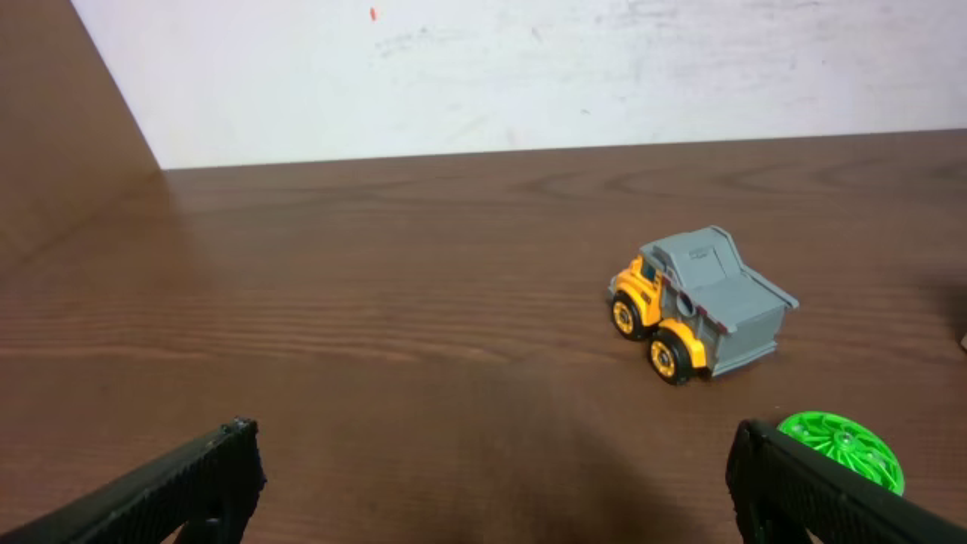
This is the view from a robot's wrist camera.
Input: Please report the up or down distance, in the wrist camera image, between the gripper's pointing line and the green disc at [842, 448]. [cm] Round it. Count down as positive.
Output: +10
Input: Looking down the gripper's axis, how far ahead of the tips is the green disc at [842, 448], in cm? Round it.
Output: 10
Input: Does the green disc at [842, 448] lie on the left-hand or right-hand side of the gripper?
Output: right
